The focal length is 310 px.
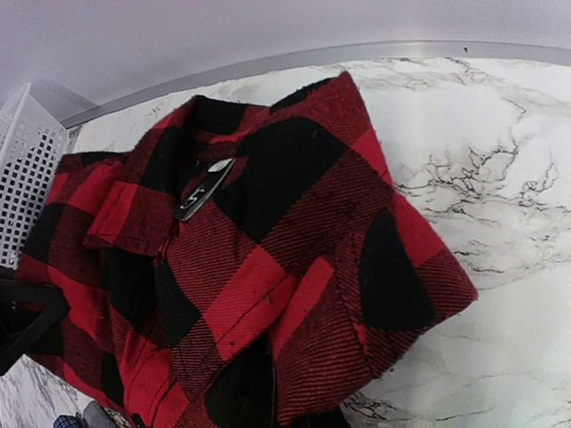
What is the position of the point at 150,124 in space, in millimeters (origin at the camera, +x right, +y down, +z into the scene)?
(-130, -88, 285)

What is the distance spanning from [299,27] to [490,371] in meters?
0.26

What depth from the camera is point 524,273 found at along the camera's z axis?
120mm

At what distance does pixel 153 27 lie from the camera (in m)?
0.22

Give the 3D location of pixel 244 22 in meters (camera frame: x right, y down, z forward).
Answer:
(-0.027, -0.149, 0.211)

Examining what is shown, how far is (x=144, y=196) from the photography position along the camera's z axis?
0.15m

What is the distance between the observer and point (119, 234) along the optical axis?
139mm

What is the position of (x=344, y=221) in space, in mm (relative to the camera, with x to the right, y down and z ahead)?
(19, 3, 88)

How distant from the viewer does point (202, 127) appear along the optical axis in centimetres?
17.3

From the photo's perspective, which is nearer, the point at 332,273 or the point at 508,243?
the point at 332,273

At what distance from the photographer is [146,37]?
0.24 m

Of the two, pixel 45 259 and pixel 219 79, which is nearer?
pixel 45 259

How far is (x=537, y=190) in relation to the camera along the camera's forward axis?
0.12 meters

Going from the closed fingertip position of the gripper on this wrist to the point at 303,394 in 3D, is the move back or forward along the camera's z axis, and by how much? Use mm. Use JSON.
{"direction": "back", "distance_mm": 34}

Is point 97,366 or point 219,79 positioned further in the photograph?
point 219,79

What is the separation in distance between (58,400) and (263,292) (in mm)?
397

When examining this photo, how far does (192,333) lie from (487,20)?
0.25m

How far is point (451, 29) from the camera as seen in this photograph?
16.8 centimetres

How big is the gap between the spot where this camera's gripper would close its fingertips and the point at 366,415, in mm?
40

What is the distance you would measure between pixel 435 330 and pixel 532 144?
0.387 ft

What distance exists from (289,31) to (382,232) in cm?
20.1

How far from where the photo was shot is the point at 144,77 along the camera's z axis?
1.009 feet

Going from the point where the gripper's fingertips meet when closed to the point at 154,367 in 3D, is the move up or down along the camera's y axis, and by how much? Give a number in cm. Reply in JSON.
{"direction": "down", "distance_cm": 1.8}

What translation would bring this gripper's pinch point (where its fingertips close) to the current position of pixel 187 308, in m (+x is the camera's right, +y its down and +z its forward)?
(-0.032, -0.019, 0.004)

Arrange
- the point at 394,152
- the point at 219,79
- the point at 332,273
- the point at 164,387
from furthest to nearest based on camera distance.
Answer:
1. the point at 219,79
2. the point at 394,152
3. the point at 164,387
4. the point at 332,273

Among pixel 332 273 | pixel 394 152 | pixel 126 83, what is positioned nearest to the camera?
pixel 332 273

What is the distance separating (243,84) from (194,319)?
0.20 m
